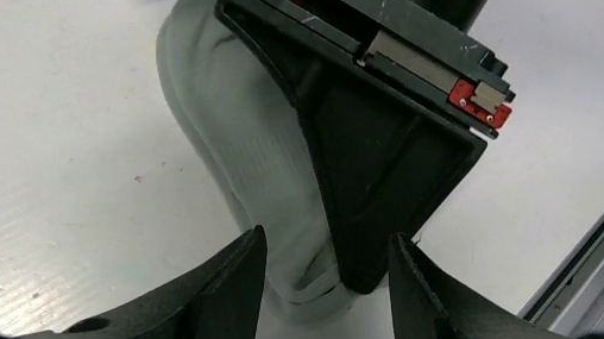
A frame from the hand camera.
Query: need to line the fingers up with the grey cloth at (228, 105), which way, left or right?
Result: left
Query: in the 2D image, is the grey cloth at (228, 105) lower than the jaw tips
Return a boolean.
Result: false
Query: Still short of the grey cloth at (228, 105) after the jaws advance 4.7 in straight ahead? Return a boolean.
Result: false
